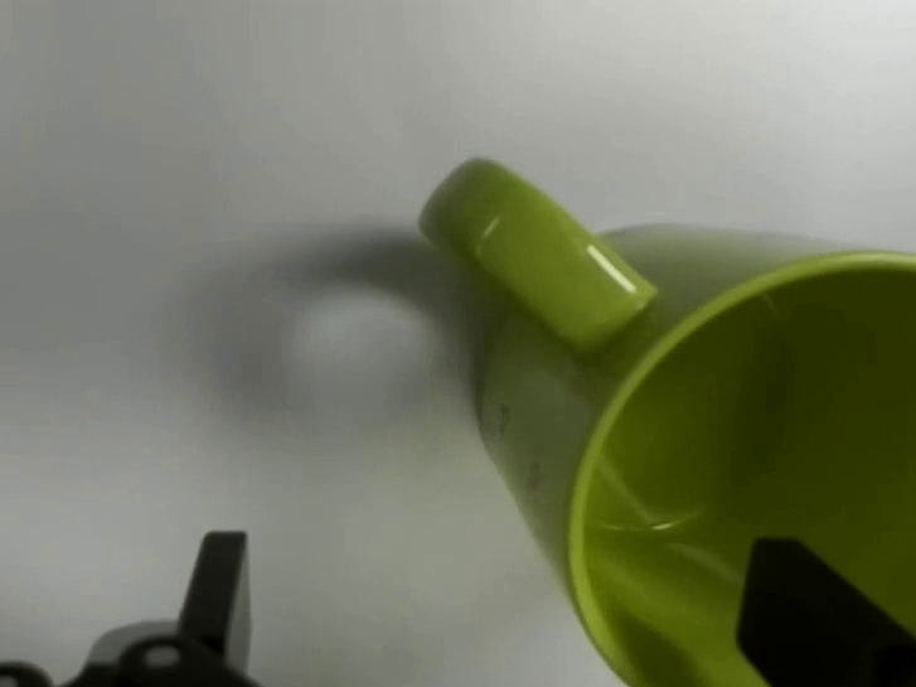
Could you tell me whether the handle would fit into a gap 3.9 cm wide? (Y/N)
Y
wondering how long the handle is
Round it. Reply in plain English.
The actual length of the handle is close to 5 cm.
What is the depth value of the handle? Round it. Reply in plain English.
The range from the camera to the handle is 17 cm.
